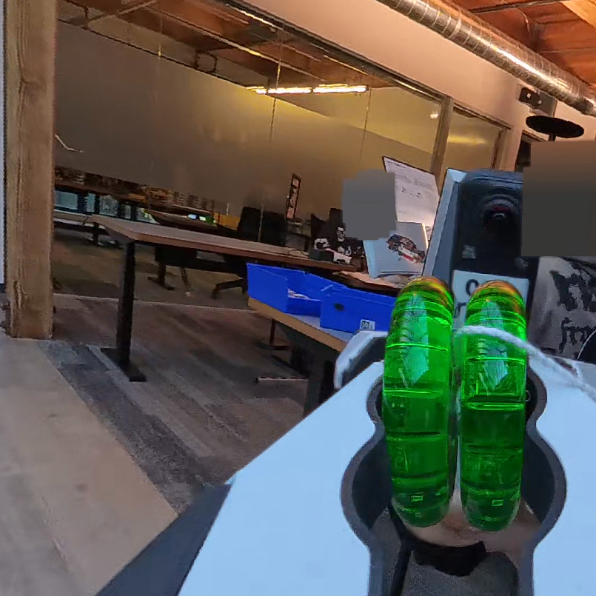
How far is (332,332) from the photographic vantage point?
172.0 cm

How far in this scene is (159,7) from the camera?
17.197 feet

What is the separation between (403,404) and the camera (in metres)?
0.112

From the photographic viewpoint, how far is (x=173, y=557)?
84 millimetres

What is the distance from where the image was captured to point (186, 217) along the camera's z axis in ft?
18.350
